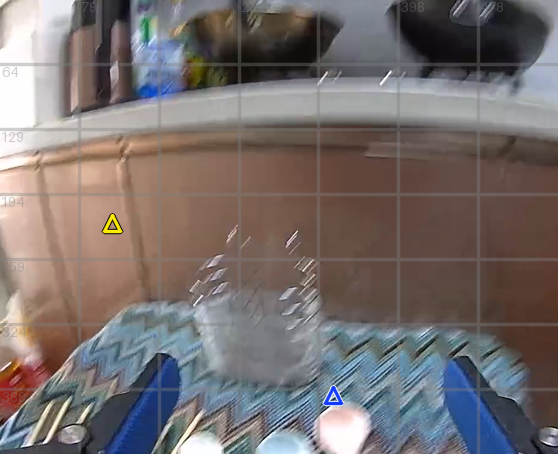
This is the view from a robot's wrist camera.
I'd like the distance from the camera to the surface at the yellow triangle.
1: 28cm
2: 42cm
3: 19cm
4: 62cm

4

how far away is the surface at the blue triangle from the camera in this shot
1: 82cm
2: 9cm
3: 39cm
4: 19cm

3

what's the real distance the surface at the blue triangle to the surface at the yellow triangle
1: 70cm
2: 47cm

2

